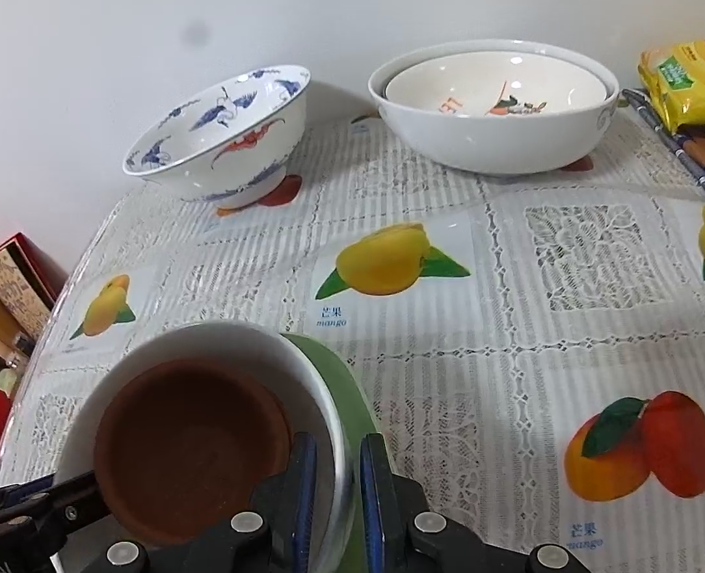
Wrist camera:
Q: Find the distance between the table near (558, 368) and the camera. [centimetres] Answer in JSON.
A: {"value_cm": 17.1}
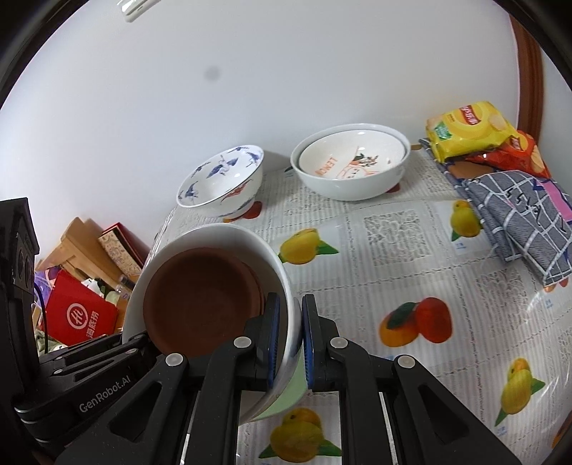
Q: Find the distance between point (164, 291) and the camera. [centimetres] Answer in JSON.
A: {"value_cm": 11.9}
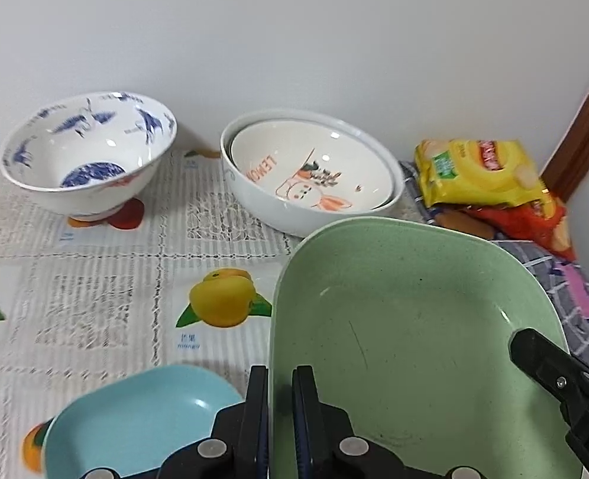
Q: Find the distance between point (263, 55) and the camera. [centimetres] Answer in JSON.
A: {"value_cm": 38.0}
